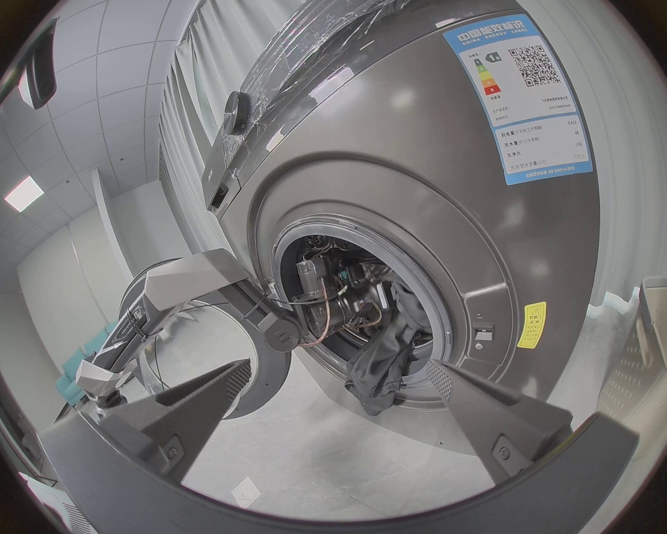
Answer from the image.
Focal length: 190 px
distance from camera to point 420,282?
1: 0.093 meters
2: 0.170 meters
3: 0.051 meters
2: 0.170 meters
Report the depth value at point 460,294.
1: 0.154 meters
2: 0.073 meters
1: 0.154 meters
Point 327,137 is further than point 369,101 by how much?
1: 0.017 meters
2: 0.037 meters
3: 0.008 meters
2: 0.037 meters
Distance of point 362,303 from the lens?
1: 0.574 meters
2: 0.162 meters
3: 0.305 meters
3: 0.305 meters
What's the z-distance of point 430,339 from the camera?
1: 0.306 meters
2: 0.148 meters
1: 0.306 meters
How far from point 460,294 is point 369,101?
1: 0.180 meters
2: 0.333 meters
1: 0.180 meters
